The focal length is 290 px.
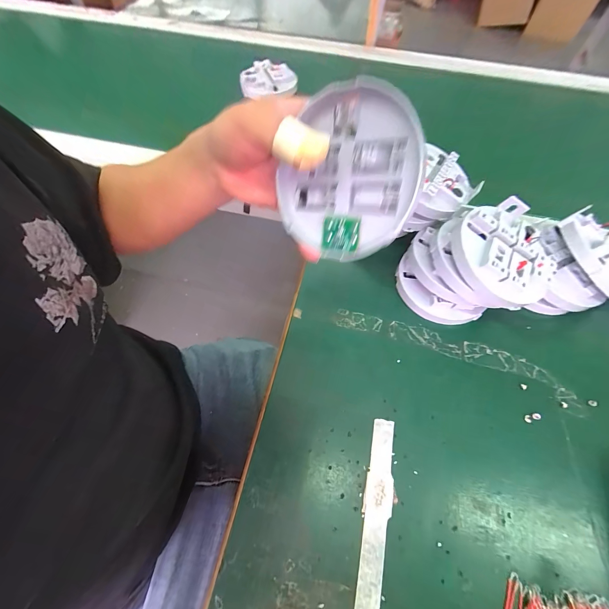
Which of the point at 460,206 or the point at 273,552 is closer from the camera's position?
the point at 273,552

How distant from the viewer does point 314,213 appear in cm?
21.8

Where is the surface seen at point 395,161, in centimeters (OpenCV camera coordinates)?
(5.6, -8.7, 18.0)

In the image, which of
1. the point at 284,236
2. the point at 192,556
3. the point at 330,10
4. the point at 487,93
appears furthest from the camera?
the point at 330,10

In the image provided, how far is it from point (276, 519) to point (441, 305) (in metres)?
0.253

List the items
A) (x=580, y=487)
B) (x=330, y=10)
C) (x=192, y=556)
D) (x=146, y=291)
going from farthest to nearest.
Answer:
(x=330, y=10) → (x=146, y=291) → (x=192, y=556) → (x=580, y=487)

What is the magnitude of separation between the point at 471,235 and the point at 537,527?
25.5cm

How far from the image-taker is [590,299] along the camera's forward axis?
30.6 cm

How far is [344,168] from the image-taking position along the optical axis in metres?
0.199

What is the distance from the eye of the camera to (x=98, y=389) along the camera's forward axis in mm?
243

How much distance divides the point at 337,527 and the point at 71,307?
0.266 m

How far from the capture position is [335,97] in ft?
0.601

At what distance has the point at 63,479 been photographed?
22.0 centimetres

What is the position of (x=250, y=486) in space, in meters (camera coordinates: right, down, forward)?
(-0.046, 0.155, 0.251)

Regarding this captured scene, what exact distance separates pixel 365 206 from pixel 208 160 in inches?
5.47

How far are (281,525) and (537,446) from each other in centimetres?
23.8

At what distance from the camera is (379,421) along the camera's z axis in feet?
0.903

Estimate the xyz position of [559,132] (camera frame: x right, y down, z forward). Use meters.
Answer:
(0.622, -0.418, 0.718)

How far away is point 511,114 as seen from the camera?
697mm

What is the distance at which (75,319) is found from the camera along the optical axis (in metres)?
0.218

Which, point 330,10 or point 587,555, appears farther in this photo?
point 330,10

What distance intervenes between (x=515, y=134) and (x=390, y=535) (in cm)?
91.8

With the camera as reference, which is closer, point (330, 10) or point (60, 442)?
point (60, 442)
